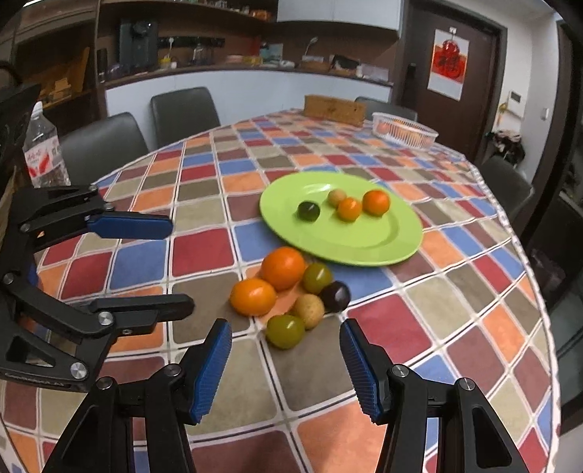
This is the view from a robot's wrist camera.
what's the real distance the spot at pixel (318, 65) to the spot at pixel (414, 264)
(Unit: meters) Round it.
2.11 metres

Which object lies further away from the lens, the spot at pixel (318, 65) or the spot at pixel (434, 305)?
The spot at pixel (318, 65)

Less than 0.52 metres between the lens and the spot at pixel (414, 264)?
Yes

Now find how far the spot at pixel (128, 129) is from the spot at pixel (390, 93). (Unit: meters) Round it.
1.80 metres

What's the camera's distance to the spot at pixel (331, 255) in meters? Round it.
0.24 metres

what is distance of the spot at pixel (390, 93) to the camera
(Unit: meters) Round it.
1.59 metres

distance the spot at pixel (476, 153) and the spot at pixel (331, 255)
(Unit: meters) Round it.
2.36 metres

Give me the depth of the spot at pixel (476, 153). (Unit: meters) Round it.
1.69 metres

